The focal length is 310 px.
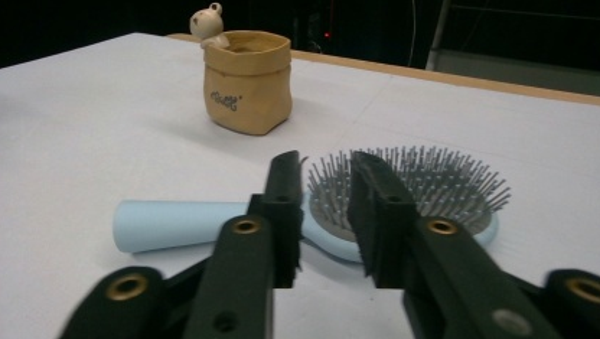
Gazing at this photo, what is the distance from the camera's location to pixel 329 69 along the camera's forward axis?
17.27 inches

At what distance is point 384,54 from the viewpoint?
1.65 metres

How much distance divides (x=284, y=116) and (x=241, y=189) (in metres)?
0.10

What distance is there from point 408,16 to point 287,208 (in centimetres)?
170.9

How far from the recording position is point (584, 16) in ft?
4.09

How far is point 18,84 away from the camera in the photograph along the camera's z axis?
0.40 meters

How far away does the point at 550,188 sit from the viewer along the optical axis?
23.4 cm

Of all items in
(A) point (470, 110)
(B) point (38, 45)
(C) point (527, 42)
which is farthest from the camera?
(C) point (527, 42)

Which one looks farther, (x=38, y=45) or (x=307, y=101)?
(x=38, y=45)

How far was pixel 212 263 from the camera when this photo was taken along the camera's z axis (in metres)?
0.06

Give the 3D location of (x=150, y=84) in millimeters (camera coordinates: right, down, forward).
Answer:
(-191, -109, 399)

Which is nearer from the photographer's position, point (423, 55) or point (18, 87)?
point (18, 87)

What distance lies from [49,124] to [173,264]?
9.68 inches

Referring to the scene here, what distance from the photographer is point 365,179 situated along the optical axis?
0.307 ft

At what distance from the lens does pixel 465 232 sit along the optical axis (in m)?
0.07

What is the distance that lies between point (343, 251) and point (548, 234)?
5.35 inches

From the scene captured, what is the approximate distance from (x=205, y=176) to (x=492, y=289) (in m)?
0.22

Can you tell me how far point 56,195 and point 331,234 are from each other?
203mm

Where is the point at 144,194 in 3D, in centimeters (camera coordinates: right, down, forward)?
(-11.3, 1.8, 22.9)

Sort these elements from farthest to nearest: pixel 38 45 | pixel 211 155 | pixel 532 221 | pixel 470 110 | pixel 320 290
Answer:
pixel 38 45, pixel 470 110, pixel 211 155, pixel 532 221, pixel 320 290

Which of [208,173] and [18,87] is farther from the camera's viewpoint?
[18,87]

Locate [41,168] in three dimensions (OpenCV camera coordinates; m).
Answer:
(-0.212, -0.001, 0.256)

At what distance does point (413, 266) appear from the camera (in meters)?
0.07
